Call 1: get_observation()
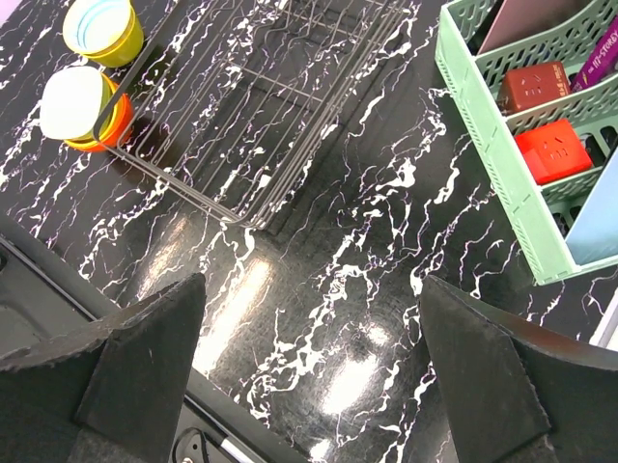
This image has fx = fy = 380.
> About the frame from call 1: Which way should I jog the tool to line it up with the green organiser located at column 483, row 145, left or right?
Going by the photo, right.
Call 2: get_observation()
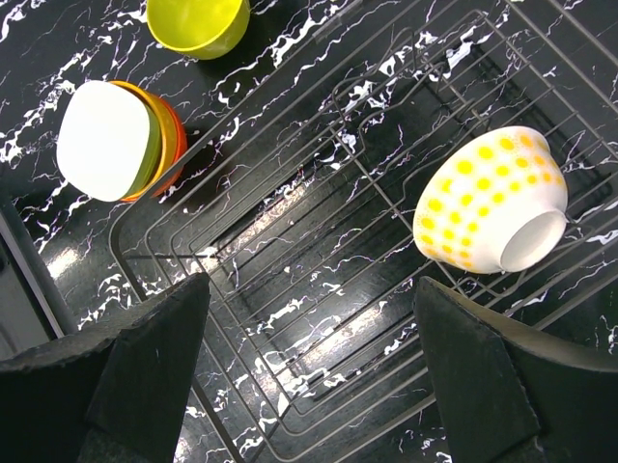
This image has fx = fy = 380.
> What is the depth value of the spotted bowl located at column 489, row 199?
The camera is 24 centimetres from the spotted bowl located at column 489, row 199.
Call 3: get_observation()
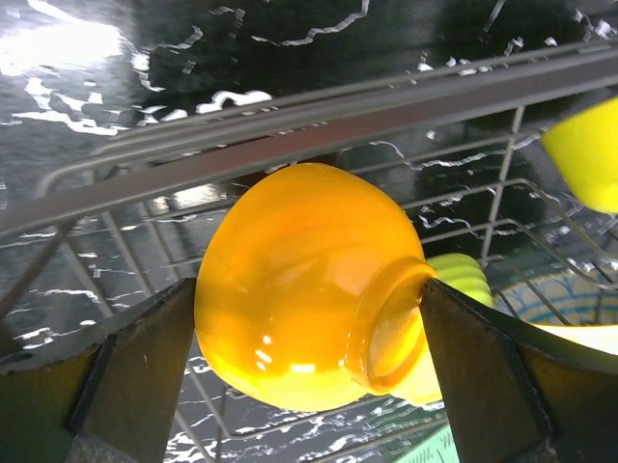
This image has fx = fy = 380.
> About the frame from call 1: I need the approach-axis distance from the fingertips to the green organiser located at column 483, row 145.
About 29 centimetres, forward only.
